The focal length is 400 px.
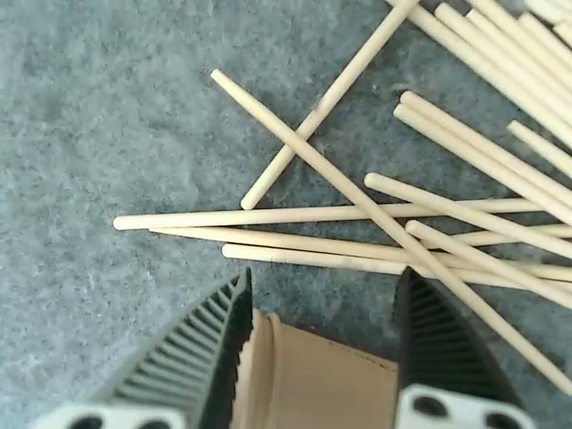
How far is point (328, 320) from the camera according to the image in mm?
170

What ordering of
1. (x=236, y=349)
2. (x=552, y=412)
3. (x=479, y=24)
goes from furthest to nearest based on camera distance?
(x=552, y=412), (x=479, y=24), (x=236, y=349)

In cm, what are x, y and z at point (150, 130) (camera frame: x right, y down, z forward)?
(-5.3, -3.3, 16.1)

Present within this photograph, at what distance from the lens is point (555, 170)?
0.159 meters

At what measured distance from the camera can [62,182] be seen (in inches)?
6.47

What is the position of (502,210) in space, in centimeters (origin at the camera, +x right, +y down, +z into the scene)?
(8.5, -0.2, 15.8)

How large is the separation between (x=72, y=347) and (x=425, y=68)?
185mm

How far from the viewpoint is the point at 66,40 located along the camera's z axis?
15.7 cm

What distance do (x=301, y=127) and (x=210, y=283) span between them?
0.243ft

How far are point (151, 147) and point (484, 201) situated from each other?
0.133m

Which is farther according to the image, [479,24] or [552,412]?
[552,412]

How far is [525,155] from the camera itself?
0.158 meters

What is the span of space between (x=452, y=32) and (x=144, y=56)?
11.7cm

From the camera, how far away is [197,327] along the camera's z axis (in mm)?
101

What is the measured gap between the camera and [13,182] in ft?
0.541

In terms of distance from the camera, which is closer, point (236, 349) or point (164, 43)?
point (236, 349)

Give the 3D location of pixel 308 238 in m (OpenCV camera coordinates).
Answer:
(0.010, 0.009, 0.162)

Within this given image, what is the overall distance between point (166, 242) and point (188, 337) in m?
0.075

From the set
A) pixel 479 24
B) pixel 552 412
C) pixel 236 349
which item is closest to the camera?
pixel 236 349

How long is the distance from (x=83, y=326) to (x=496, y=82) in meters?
0.193

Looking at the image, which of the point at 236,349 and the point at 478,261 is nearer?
the point at 236,349

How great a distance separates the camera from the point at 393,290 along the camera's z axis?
16.7cm

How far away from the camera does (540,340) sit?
0.169 m
